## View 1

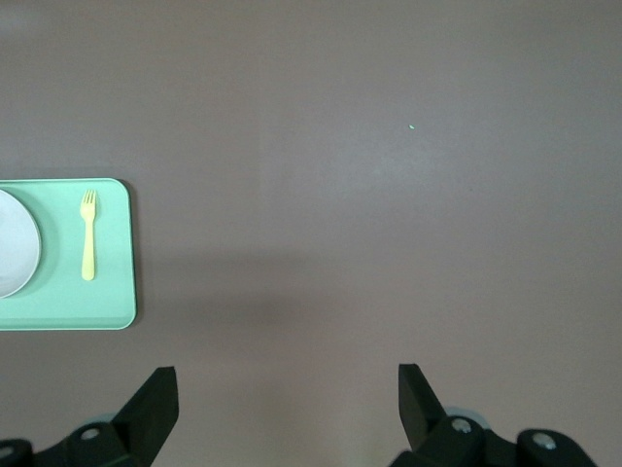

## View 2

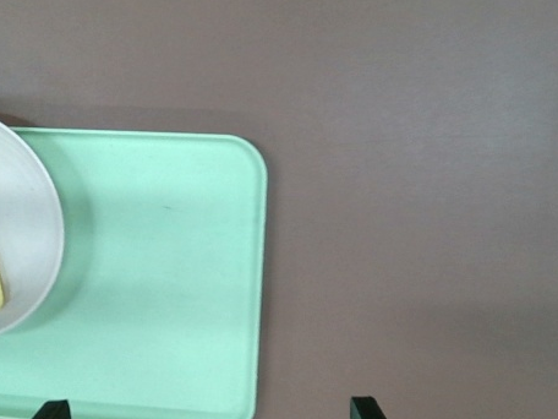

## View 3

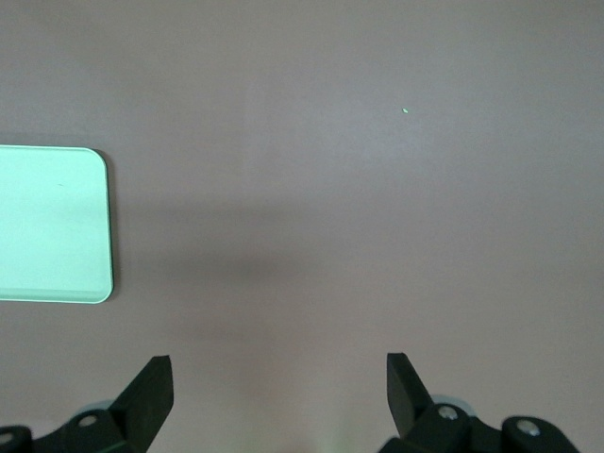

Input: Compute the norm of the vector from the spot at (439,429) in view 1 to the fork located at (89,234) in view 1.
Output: 0.695m
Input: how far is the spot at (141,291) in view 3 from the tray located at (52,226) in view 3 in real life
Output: 0.183m or so.
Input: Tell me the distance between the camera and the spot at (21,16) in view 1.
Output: Depth: 0.620m.
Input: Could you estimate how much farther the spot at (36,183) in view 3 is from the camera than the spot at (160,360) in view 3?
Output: 0.459m farther.
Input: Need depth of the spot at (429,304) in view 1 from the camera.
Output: Maybe 0.649m.
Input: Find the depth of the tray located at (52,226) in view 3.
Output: About 0.615m.
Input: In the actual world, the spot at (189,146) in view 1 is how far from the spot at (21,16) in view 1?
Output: The distance is about 0.346m.
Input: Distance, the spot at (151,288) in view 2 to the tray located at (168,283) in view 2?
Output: Somewhere around 0.016m.
